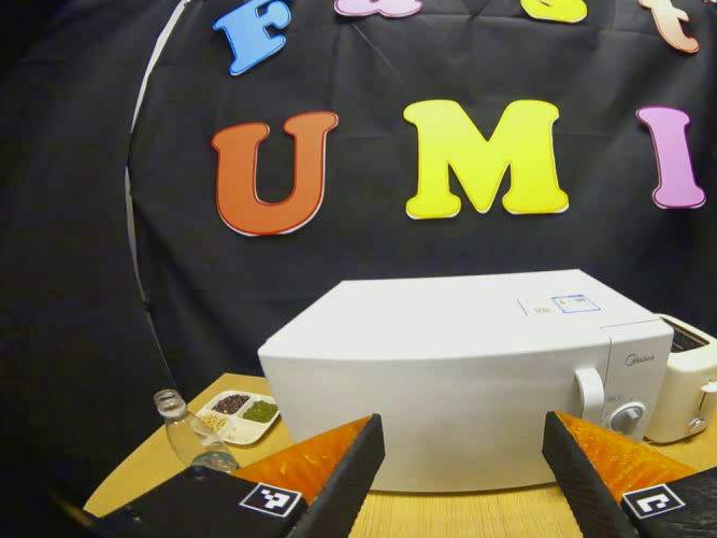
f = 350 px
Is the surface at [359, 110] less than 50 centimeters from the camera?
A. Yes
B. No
B. No
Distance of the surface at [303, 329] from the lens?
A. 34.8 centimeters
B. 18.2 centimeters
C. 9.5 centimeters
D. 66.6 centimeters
A. 34.8 centimeters
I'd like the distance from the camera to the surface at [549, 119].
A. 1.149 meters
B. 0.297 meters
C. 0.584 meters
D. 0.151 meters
C. 0.584 meters
